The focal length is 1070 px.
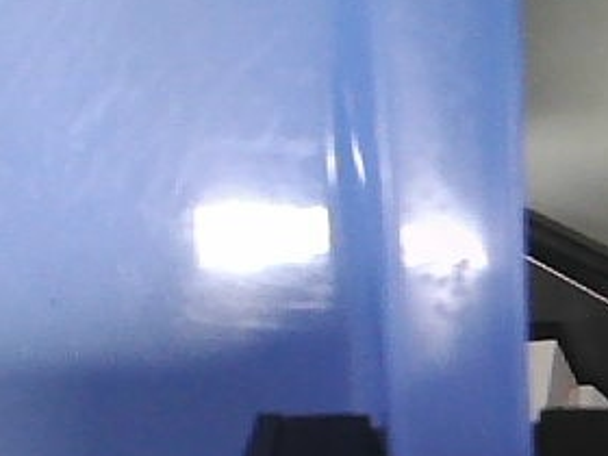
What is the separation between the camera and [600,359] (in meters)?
1.299

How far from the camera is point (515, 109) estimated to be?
99 mm

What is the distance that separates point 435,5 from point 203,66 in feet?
0.208

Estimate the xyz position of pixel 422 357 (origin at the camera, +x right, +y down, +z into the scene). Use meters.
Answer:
(0.011, 0.012, 0.102)

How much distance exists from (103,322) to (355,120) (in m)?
0.049

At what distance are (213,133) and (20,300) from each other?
3.9cm

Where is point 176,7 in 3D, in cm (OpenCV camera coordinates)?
(-1.8, -3.2, 15.6)

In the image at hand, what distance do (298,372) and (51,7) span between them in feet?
0.210

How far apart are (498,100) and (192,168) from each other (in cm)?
7.0

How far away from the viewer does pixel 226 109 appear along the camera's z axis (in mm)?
157

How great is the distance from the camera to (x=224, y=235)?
0.160 metres

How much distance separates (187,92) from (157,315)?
0.034 meters

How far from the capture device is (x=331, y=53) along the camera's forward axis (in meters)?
0.153

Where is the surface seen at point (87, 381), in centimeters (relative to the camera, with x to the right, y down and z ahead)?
(-3.2, 2.3, 16.8)

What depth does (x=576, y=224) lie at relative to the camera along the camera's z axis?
3.655 feet

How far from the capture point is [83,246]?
0.164 m

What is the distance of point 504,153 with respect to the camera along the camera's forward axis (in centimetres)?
9.9

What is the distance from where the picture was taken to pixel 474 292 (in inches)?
4.01
